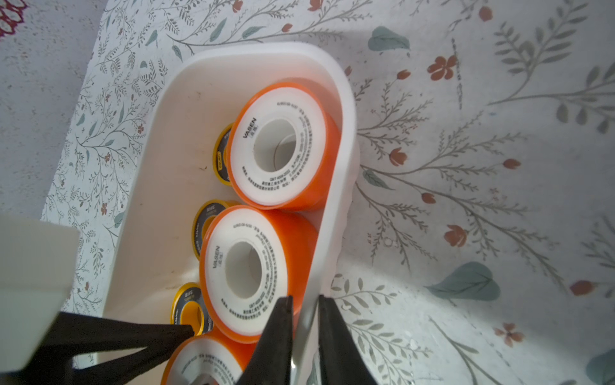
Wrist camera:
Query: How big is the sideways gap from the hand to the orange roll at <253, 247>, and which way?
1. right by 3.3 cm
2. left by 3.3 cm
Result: 2
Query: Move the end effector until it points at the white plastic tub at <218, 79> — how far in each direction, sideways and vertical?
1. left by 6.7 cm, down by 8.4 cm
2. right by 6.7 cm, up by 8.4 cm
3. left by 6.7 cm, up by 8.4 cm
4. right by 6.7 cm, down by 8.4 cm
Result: 3
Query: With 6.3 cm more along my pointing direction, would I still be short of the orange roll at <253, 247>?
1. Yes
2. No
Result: 2
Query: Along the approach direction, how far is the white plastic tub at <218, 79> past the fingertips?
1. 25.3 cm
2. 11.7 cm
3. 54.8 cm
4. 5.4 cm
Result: 2
